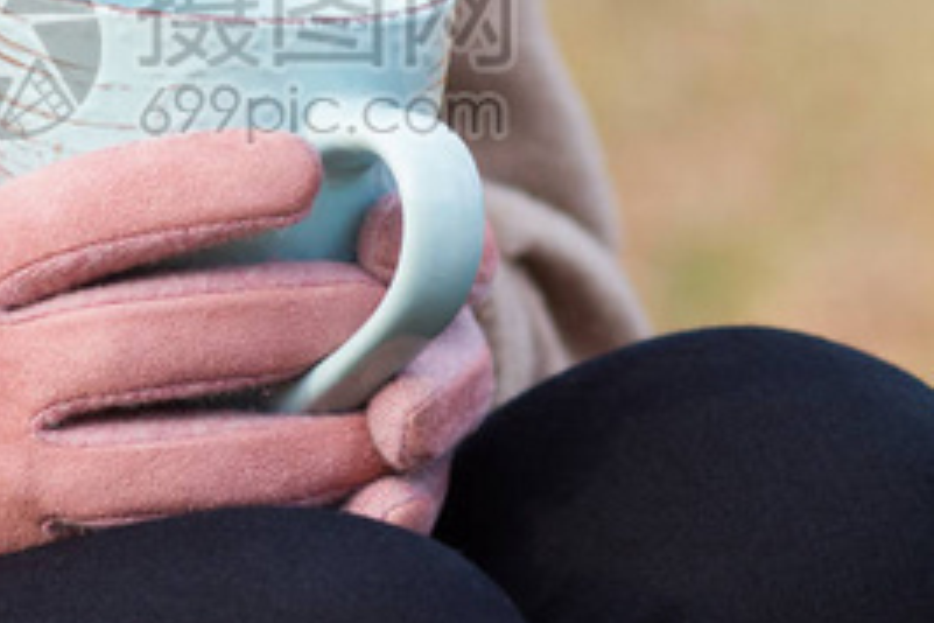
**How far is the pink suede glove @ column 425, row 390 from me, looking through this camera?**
758mm.

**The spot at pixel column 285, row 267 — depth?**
758mm.

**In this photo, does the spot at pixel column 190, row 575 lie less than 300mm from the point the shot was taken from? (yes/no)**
No.

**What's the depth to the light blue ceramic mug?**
741mm.

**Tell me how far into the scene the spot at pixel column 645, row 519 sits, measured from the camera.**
811mm.

